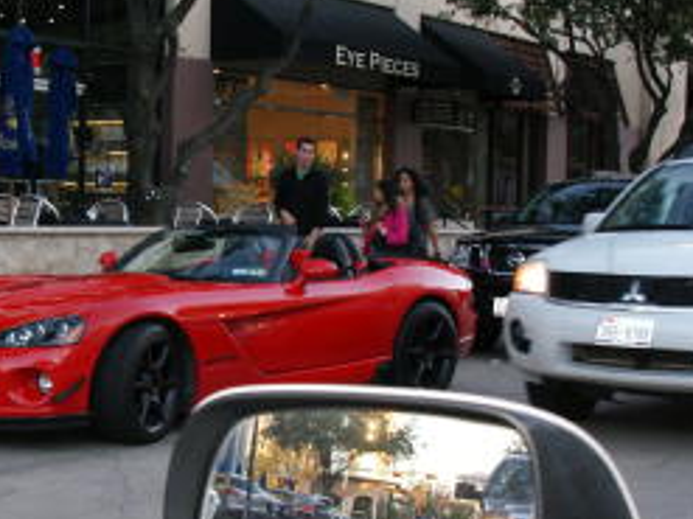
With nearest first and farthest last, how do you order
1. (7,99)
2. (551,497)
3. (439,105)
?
(551,497) → (7,99) → (439,105)

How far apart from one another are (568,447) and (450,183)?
25986 mm

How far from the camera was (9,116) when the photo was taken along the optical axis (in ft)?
54.2

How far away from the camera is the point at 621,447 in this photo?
8255mm

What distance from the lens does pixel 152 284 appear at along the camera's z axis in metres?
8.52

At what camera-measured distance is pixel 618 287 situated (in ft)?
26.8

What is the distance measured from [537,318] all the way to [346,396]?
6900mm

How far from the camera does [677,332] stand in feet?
25.6

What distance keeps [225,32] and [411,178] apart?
958cm

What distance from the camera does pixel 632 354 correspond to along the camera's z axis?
801 cm

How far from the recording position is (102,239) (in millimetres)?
13183

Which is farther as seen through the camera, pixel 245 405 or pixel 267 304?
pixel 267 304

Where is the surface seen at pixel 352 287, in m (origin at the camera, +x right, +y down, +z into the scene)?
(0.03, 0.18, 9.39)

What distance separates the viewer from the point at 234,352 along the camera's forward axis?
853 centimetres

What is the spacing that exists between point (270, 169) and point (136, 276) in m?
14.3

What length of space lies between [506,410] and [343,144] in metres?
23.3

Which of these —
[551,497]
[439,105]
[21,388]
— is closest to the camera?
[551,497]

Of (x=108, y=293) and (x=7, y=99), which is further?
(x=7, y=99)

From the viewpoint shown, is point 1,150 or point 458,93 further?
point 458,93

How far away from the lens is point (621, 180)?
15.1 meters

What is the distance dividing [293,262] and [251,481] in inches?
291

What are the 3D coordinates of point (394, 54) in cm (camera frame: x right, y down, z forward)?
(71, -313, 2241)

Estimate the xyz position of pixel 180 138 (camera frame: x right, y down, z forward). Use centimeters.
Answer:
(-237, -172, 2058)
